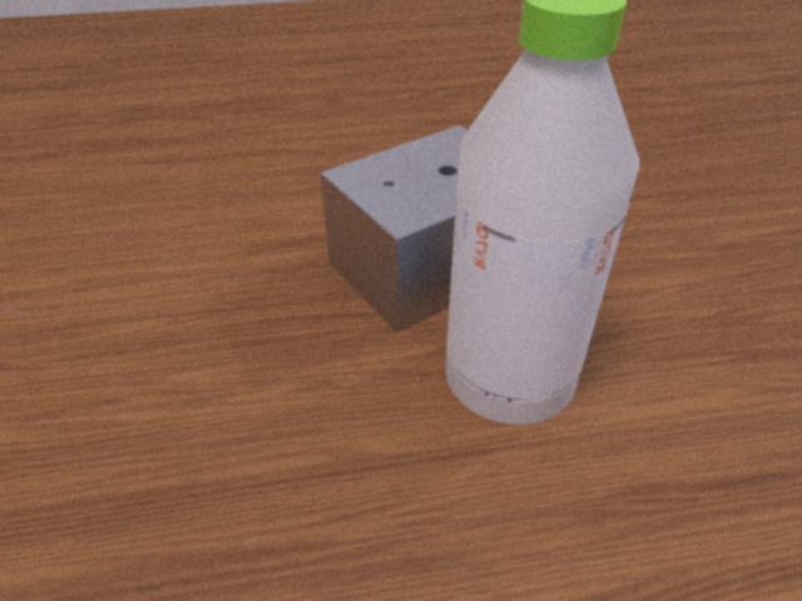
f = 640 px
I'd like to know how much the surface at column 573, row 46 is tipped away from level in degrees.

90

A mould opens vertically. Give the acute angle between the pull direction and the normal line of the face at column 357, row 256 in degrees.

90

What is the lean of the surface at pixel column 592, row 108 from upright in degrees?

28

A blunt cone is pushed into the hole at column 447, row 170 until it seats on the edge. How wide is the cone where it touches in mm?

10

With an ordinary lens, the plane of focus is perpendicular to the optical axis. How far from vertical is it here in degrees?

42

